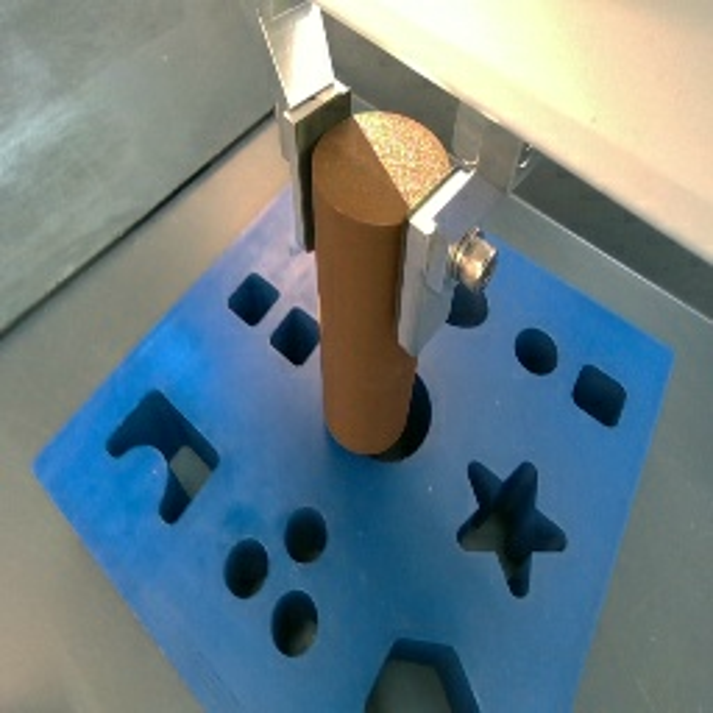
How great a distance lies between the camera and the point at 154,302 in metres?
0.307

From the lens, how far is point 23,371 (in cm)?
28.2

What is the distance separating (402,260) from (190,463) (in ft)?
0.601

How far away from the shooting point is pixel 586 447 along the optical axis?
20.2 centimetres

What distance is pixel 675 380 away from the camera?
0.903 ft

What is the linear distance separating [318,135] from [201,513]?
0.131 m

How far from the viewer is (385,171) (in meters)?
0.121

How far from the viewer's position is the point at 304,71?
123 millimetres

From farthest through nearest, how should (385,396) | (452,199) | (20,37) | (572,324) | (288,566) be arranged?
(20,37) > (572,324) > (288,566) > (385,396) > (452,199)

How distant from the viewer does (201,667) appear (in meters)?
0.165

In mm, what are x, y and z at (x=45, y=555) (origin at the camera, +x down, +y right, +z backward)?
(81, -164, -233)

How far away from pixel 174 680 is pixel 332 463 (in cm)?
11.1

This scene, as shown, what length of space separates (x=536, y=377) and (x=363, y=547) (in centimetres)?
10.8

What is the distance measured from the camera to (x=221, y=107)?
14.79 inches

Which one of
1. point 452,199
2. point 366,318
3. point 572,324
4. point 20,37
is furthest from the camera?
point 20,37

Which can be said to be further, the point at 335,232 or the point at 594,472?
the point at 594,472

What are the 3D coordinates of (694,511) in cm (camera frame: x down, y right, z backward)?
(6.5, 19.3, -24.0)

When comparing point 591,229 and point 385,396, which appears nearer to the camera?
point 385,396

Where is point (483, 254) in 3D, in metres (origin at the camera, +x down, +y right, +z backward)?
(-0.019, 0.034, -0.109)

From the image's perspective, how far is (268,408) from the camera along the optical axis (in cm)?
21.3

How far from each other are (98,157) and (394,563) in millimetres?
309

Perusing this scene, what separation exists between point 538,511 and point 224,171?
0.307 metres

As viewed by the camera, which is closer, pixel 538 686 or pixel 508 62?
pixel 508 62
